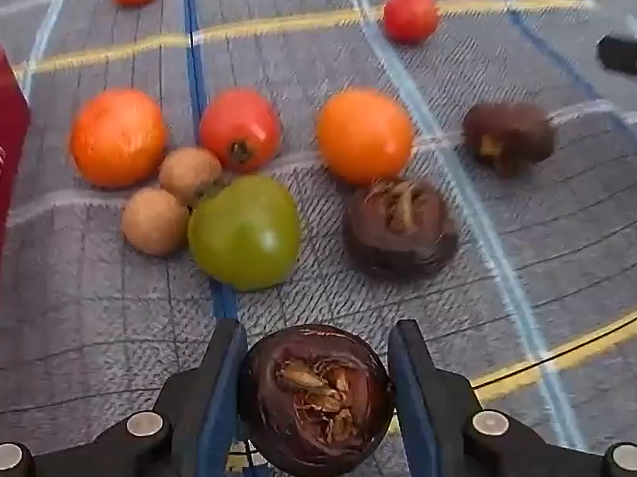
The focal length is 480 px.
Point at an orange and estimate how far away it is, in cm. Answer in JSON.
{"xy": [362, 127], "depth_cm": 17.5}
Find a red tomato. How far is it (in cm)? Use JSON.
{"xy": [237, 130], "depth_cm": 17.9}
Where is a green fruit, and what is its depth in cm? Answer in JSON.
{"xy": [246, 228], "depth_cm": 14.7}
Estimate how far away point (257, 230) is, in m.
0.148
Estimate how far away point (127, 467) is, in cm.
6.5
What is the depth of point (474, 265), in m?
0.173
